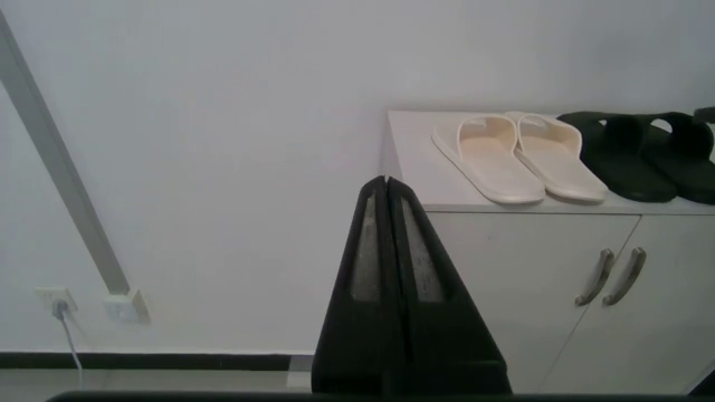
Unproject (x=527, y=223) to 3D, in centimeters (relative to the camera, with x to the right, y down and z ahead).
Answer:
(16.7, 1.6, 35.1)

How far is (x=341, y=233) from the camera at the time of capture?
66.1 cm

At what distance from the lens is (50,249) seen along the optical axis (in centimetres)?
66.3

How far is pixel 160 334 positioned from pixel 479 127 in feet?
2.60

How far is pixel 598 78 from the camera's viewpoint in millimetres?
540

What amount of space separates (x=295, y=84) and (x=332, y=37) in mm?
82

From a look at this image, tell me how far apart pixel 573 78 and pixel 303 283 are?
0.58 m

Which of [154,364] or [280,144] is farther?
[154,364]

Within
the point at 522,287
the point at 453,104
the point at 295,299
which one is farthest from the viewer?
the point at 295,299

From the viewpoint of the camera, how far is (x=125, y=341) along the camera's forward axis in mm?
812

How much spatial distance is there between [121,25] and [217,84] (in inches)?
5.30

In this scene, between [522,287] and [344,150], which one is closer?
[522,287]

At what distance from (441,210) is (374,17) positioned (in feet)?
0.98

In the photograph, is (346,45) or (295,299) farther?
(295,299)

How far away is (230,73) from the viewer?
19.96 inches

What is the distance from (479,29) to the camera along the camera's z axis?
19.45 inches

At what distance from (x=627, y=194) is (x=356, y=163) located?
0.36 metres

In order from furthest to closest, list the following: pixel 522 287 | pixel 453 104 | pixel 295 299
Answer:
pixel 295 299 → pixel 453 104 → pixel 522 287

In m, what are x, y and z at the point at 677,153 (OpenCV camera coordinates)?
(0.371, -0.062, 0.412)

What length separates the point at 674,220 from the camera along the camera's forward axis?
1.188 feet

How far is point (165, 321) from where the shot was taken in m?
0.78

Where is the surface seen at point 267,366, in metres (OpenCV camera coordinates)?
(-0.210, 0.381, 0.863)

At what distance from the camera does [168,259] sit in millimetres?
684
